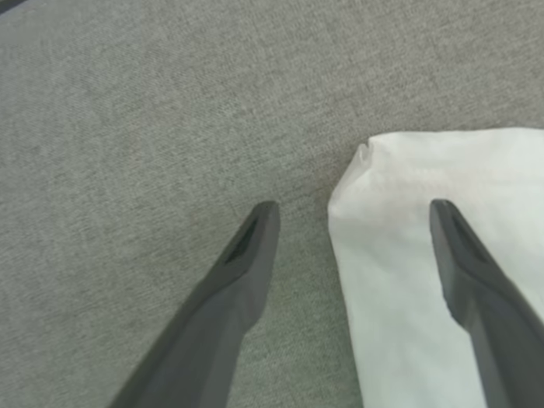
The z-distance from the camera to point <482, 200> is 112 millimetres.
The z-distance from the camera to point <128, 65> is 144 millimetres.
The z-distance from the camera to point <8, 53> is 157 millimetres.
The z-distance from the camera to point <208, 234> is 138 millimetres.
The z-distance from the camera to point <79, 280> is 149 millimetres.
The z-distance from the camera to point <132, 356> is 148 millimetres.
